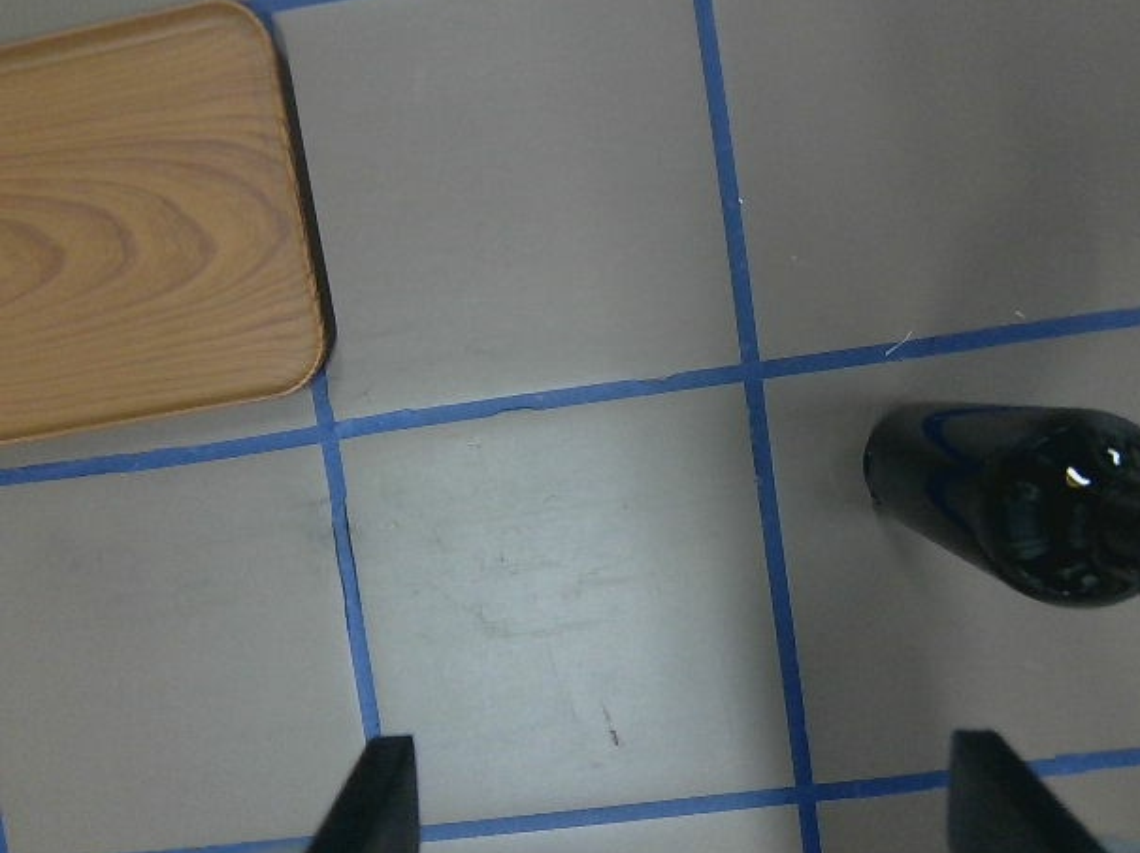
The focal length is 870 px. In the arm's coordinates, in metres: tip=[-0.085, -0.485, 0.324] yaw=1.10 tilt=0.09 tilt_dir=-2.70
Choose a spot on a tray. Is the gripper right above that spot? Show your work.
Tray: at (161, 294)
Spot straight below the gripper: (674, 514)
Offset right in the image ≈ -0.288 m
Offset up in the image ≈ 0.126 m
Image right, in the arm's axes = (cos(yaw), sin(yaw)) = (cos(1.10), sin(1.10)) = (0.454, 0.891)
Image up, in the arm's axes = (-sin(yaw), cos(yaw)) = (-0.891, 0.454)
Move = offset right · image right + offset up · image up = -0.288 · (0.454, 0.891) + 0.126 · (-0.891, 0.454) = (-0.243, -0.199) m
Goal = tip + move = (-0.085, -0.485) + (-0.243, -0.199) = (-0.328, -0.684) m
Length of the move = √((-0.243)² + (-0.199)²) = 0.314 m
Lined up (within 0.02 m)? 0.314 ≥ 0.02, so no
